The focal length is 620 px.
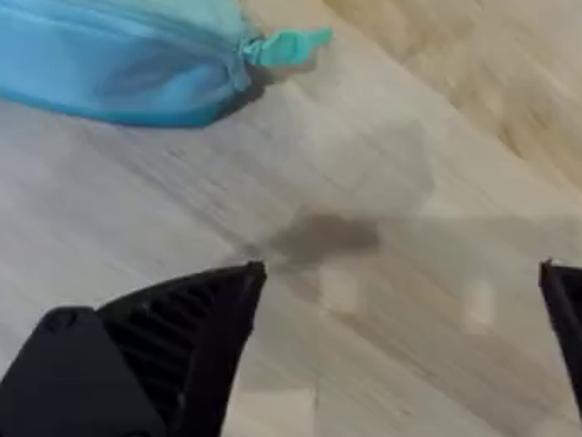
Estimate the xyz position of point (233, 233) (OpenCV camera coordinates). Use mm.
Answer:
(-30, 8, 347)

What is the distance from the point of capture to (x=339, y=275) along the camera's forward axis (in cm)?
34.6

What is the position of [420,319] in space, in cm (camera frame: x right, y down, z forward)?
(7.4, 5.8, 34.5)

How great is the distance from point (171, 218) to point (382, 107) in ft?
0.427

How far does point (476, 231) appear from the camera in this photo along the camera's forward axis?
344 mm

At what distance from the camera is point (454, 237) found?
344 mm

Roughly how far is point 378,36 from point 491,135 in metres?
0.086

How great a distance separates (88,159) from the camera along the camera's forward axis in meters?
0.348

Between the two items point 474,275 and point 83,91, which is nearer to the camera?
point 83,91

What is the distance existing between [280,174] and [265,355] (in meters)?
0.100

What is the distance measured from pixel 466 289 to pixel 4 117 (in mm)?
263

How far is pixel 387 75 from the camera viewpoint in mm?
344

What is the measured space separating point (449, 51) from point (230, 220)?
0.510ft

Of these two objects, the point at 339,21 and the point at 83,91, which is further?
the point at 339,21

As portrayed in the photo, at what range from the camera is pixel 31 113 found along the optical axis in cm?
34.8

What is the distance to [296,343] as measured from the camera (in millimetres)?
347

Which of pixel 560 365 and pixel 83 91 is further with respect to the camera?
pixel 560 365

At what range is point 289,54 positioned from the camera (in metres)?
0.316

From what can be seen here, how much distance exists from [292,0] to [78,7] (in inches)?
4.83

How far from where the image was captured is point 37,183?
13.71 inches

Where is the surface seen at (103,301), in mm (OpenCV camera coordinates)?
(-97, 44, 349)
